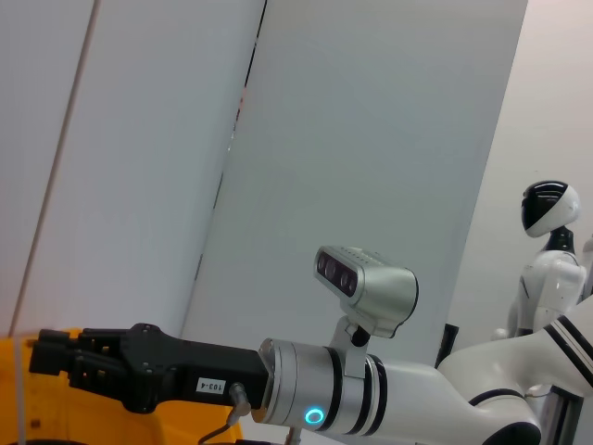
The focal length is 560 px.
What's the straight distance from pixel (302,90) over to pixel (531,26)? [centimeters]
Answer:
Somewhere around 221.1cm.
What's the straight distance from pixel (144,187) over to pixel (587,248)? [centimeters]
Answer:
Somewhere around 181.8cm.
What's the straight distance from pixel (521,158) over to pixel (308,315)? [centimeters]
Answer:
Somewhere around 207.8cm.
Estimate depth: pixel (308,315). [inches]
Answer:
It's about 35.3in away.
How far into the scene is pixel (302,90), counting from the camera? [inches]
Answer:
Looks like 35.8in.
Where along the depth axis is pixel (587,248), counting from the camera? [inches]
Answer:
Roughly 80.0in from the viewpoint.
